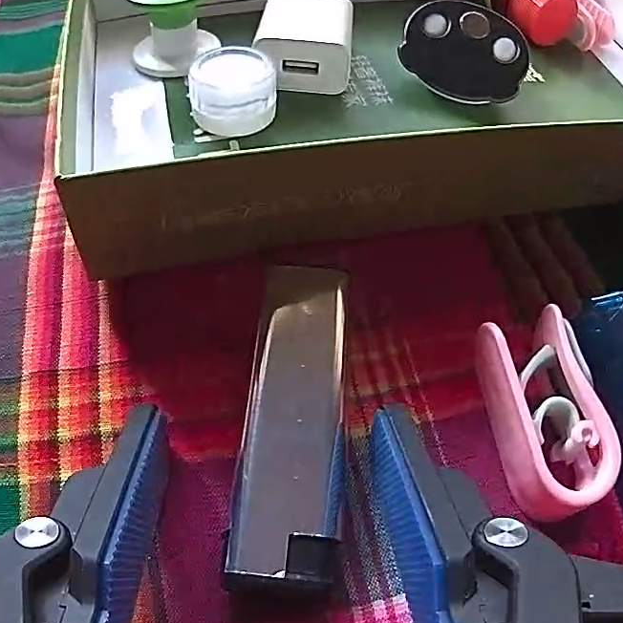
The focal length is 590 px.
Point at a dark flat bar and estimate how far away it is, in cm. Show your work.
Position in the image: (291, 423)
Endpoints: (244, 425), (344, 438)
Apparent size = sqrt((344 - 244)^2 + (438 - 425)^2) = 101 px
Real size: about 2.0 cm
Depth = focal length * real size / apparent size = 590 * 2.0 / 101 = 11.7 cm
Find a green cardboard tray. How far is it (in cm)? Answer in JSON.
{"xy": [363, 193], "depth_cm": 14.1}
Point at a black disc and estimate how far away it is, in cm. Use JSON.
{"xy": [463, 50], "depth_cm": 19.0}
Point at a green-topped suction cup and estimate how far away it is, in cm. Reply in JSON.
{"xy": [169, 2], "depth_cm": 17.9}
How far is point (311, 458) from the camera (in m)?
0.109
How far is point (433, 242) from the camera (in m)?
0.160
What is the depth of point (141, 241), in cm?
13.8
